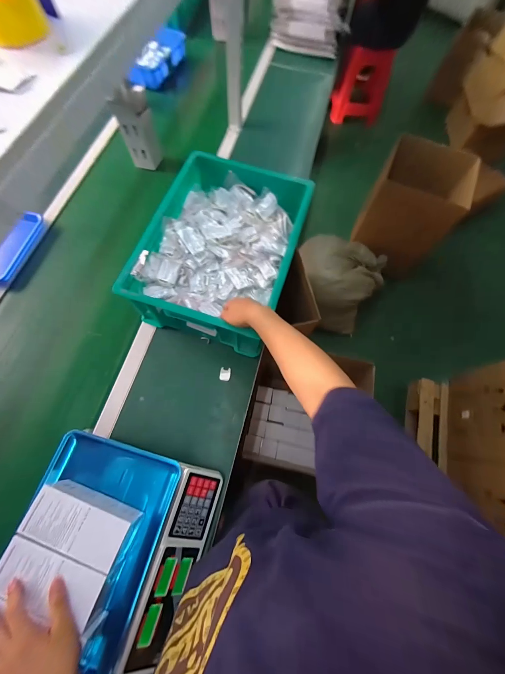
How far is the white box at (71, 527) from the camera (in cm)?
45.6
